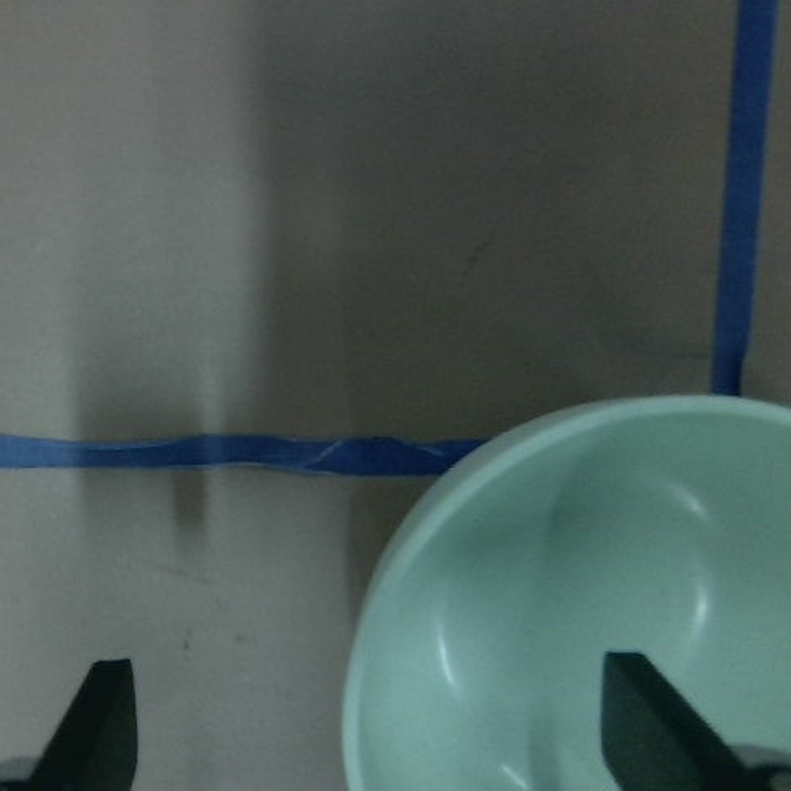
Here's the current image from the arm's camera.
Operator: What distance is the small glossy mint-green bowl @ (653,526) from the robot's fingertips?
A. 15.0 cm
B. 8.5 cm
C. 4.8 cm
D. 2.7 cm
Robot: B
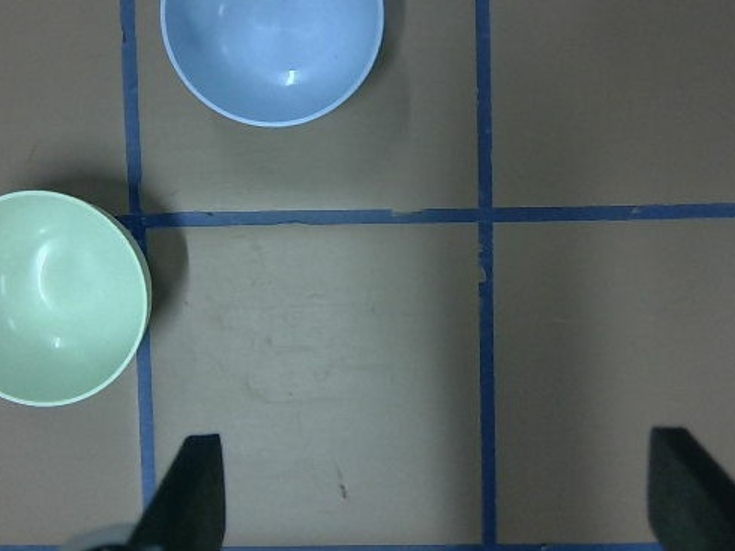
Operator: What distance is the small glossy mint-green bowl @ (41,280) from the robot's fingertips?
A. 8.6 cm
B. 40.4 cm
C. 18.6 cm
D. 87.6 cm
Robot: B
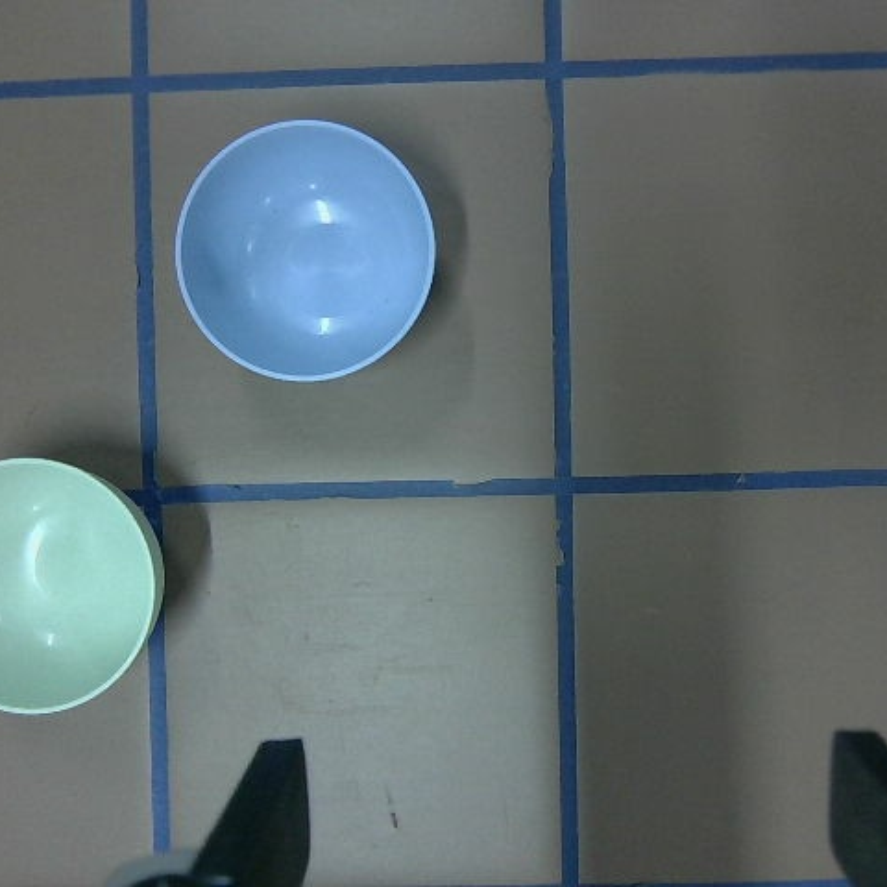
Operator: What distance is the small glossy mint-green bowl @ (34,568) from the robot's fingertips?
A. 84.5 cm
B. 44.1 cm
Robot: B
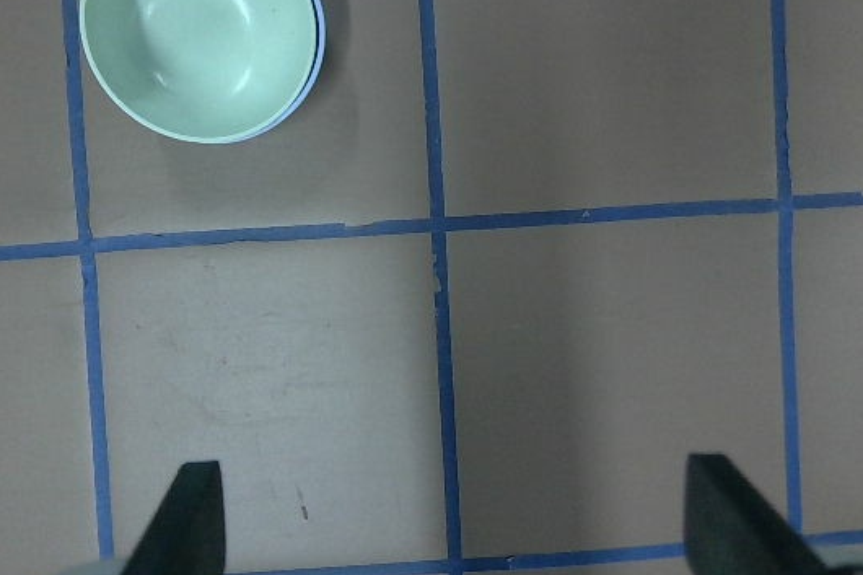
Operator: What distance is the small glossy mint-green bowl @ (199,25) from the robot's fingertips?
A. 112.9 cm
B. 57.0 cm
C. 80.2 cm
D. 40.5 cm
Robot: D
